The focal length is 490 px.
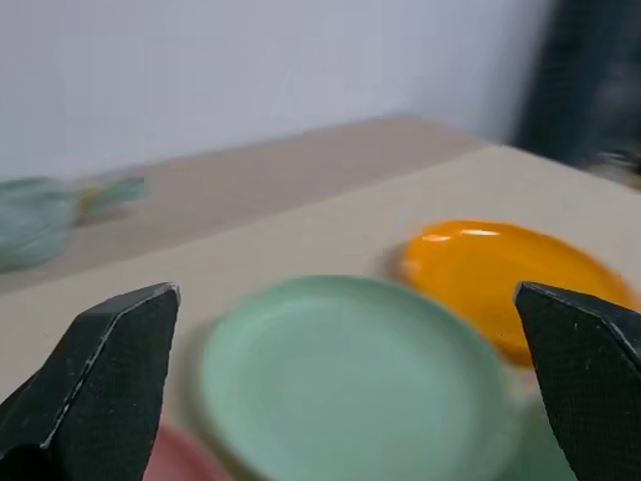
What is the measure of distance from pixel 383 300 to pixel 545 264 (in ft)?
0.620

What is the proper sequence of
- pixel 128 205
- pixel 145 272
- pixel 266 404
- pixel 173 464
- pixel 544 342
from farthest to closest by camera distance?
pixel 128 205, pixel 145 272, pixel 266 404, pixel 173 464, pixel 544 342

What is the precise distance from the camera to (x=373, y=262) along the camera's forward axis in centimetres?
45.3

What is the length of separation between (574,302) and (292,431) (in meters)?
0.225

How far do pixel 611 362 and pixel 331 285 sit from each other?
313mm

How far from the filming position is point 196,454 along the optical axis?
23.6cm

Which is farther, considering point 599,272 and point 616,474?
point 599,272

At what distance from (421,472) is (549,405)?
0.198 m

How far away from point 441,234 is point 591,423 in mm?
415

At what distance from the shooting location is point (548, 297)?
90 mm

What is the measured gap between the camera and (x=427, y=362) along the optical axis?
0.338 meters

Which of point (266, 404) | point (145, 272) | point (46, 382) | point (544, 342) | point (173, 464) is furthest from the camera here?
point (145, 272)

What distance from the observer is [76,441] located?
0.059 meters

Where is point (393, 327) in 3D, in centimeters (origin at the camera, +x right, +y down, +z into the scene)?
(5.4, 6.5, 36.5)

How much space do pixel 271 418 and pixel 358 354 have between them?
83 mm

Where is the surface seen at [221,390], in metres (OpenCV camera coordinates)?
(-0.059, 0.090, 0.289)

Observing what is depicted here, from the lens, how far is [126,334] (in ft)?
0.242

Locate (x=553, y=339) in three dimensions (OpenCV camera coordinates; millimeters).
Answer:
(42, 18, 88)

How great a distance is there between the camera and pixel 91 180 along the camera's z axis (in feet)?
1.820

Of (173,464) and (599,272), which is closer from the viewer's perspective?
(173,464)

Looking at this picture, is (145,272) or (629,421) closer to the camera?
(629,421)

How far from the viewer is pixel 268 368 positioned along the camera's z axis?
31.8 cm

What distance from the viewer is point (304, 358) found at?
331mm
